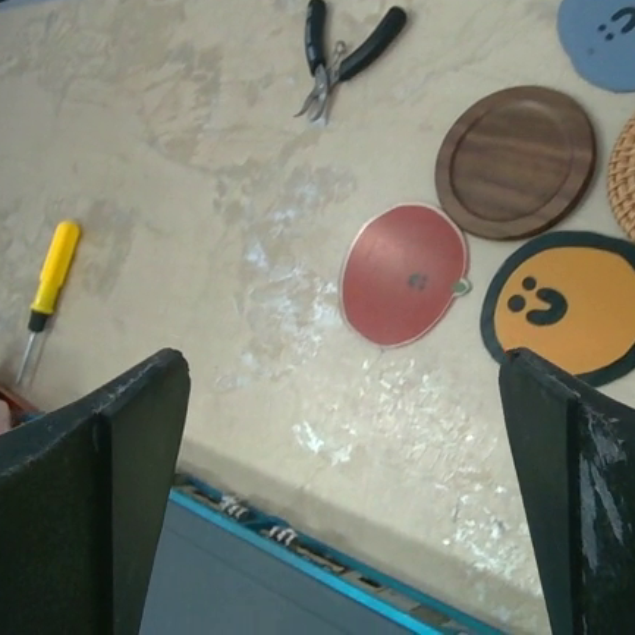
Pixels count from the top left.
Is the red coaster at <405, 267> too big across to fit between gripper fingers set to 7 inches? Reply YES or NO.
NO
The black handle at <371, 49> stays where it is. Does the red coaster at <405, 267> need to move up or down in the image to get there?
up
